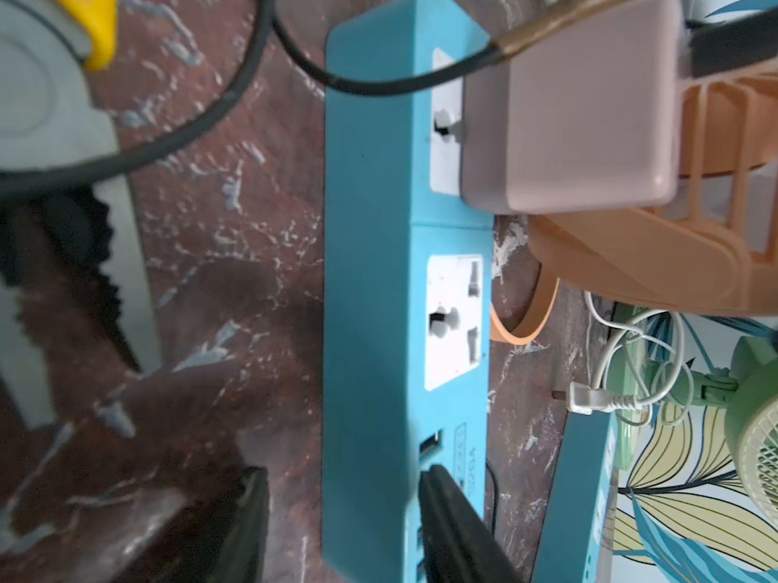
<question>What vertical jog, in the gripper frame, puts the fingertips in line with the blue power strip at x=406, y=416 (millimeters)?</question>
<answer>To bring the jaws onto the blue power strip at x=406, y=416 vertically in the wrist view, the gripper should travel 13 millimetres up.</answer>
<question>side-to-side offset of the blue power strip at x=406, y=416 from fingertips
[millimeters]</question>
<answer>To line the gripper up with the blue power strip at x=406, y=416, it needs to move 16 millimetres right.</answer>
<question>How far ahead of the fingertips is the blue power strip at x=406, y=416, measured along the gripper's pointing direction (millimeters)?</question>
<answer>The fingertips would draw level with the blue power strip at x=406, y=416 after a forward move of 8 millimetres.</answer>
